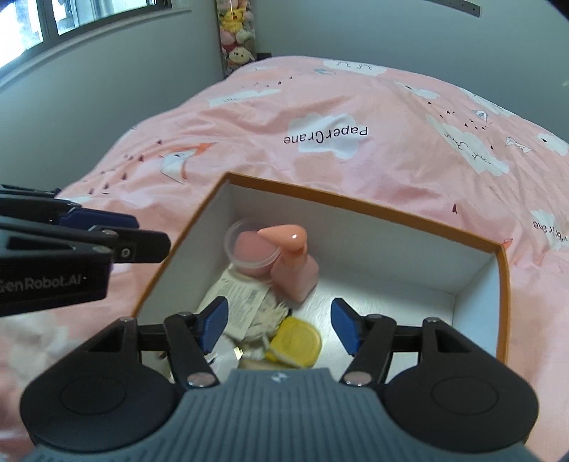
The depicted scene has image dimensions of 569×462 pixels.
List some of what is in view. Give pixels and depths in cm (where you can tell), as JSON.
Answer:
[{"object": "yellow disc", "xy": [297, 343], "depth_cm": 25.8}, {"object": "paper packet", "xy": [242, 302], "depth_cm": 27.8}, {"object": "lidded clear jar", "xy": [248, 248]}, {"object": "orange-rimmed box", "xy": [373, 210], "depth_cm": 23.4}, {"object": "pink pump bottle", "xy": [293, 263], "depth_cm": 25.4}]

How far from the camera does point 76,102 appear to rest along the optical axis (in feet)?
2.95

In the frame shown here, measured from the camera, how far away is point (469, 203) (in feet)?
1.14

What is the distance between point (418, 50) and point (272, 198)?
1858 mm

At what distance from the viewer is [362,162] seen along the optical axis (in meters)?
0.44

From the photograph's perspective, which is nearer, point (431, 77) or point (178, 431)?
point (178, 431)

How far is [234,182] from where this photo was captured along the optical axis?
27.6 centimetres

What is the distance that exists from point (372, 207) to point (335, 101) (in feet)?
1.20

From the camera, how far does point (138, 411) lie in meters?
0.04

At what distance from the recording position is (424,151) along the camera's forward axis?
1.345 ft

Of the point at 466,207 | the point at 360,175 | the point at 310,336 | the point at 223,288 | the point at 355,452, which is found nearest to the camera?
the point at 355,452

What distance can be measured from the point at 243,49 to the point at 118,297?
2.04 meters

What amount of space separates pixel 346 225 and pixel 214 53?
2.05m

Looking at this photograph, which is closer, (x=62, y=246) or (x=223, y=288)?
(x=62, y=246)

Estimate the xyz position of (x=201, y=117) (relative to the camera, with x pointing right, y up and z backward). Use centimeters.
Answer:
(-17.7, 27.7, -54.3)

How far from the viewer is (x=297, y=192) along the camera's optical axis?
10.06 inches

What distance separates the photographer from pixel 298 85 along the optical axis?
1.954ft

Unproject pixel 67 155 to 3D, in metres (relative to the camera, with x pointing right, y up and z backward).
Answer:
(-1.077, 0.424, -0.981)
